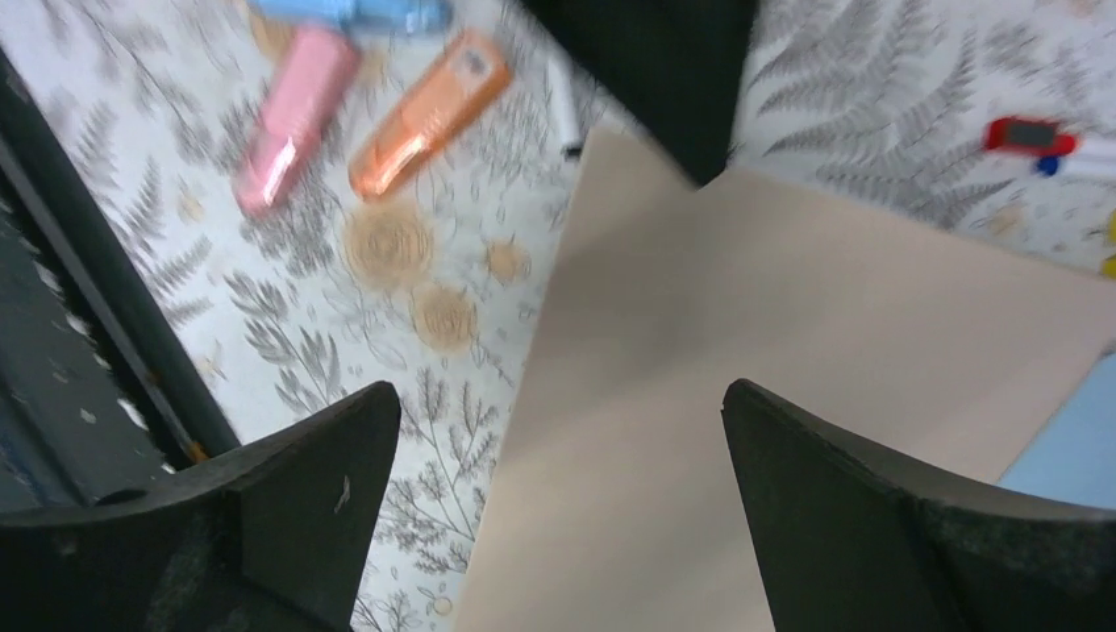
**Measure the width of the orange marker at <466, 78> from the image. Tell me briefly.**
Something like 2.6 cm.

**Could you tell me how long the orange marker at <466, 78> is in the real world? Tell me briefly.**
8.6 cm, roughly.

**I want to know how far the thin tan folder at <928, 336> is from the camera. Answer in a sentence.**
It's 24.9 cm away.

